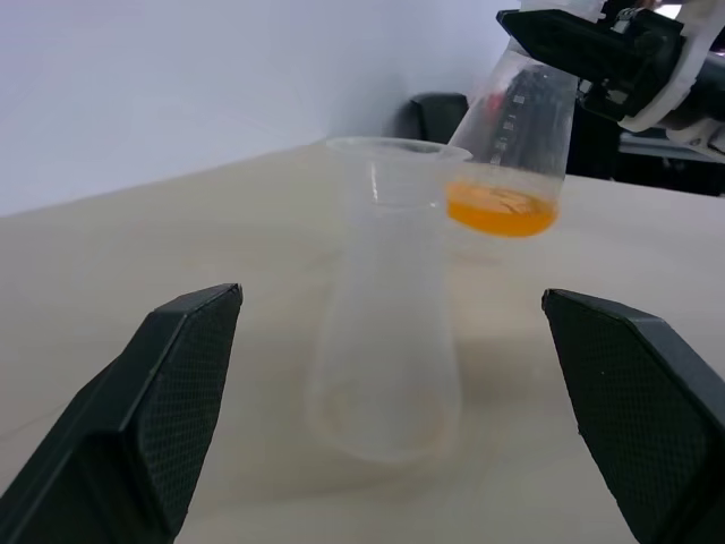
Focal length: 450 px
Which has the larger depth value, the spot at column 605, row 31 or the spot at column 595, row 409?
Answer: spot at column 605, row 31
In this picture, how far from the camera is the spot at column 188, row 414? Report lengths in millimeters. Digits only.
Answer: 72
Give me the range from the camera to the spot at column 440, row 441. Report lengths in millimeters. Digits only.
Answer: 222
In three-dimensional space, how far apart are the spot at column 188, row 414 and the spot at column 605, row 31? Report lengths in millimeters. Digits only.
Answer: 249
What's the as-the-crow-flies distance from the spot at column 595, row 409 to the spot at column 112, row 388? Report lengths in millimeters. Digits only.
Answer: 80
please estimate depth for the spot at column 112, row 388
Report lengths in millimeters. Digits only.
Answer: 61
